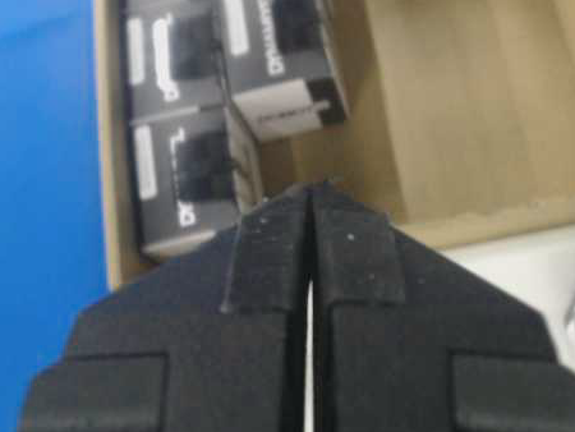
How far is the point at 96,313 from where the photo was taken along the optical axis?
3.58 inches

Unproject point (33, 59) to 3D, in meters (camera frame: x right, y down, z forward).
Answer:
(-0.144, -0.089, 0.466)

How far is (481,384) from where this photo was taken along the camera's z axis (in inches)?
3.13

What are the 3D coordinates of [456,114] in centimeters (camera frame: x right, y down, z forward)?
(8.3, -5.0, 40.5)

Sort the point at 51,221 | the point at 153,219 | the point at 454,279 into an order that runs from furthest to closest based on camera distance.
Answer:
1. the point at 51,221
2. the point at 153,219
3. the point at 454,279

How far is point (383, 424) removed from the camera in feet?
0.26

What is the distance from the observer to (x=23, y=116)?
1.494ft

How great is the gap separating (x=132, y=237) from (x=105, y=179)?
2.7cm

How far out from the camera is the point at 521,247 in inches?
13.95

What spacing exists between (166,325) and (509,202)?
31.9cm

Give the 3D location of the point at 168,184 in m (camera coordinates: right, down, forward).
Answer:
(-0.052, -0.014, 0.363)

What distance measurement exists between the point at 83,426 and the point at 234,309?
0.02 m

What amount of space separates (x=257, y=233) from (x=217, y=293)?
24 millimetres

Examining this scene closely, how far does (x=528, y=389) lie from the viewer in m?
0.08

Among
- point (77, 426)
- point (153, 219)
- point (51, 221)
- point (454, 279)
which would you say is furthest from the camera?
point (51, 221)

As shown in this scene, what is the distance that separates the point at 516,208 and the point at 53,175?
9.69 inches

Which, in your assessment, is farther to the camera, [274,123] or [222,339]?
[274,123]

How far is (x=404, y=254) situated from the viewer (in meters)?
0.11

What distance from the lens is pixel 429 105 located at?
41.0 centimetres

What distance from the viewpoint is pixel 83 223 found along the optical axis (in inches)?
16.80

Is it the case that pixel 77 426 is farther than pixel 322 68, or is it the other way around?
pixel 322 68

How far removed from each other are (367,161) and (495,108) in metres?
0.07

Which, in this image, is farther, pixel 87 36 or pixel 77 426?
pixel 87 36
